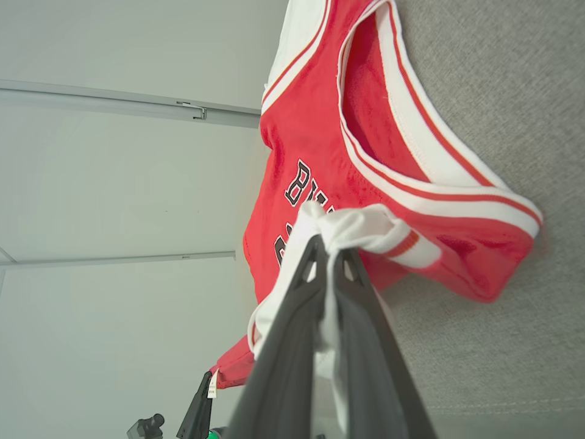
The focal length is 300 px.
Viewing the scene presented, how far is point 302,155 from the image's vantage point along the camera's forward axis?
0.270 metres

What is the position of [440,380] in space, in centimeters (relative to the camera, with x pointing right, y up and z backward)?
(8.9, -9.7, -17.5)

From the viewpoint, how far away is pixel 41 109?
672 mm

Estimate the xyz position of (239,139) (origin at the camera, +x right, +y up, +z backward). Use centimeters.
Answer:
(-15.2, 23.6, -91.1)

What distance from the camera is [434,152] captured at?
0.141m

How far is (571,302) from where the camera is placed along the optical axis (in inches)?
4.10

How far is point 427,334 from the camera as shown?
0.172 meters

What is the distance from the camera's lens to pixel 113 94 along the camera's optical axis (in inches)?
27.45

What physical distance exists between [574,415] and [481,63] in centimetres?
15.6

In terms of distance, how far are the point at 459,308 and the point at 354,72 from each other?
15.3 centimetres

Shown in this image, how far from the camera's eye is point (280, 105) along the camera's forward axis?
0.923 feet

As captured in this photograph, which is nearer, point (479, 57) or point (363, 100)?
point (479, 57)

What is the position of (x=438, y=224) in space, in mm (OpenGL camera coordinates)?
(68, -2, -136)

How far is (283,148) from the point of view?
0.305 meters

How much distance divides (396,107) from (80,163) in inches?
35.36

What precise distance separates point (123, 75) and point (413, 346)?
76.1 cm

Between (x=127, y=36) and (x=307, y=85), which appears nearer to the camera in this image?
(x=307, y=85)

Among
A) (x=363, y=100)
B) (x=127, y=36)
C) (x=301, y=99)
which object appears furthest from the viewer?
(x=127, y=36)

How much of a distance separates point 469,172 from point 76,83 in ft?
2.590

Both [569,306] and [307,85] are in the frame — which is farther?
[307,85]

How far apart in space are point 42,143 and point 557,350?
0.960m

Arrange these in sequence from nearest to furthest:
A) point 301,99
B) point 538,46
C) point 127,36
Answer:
point 538,46, point 301,99, point 127,36

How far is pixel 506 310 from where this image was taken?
12.7cm
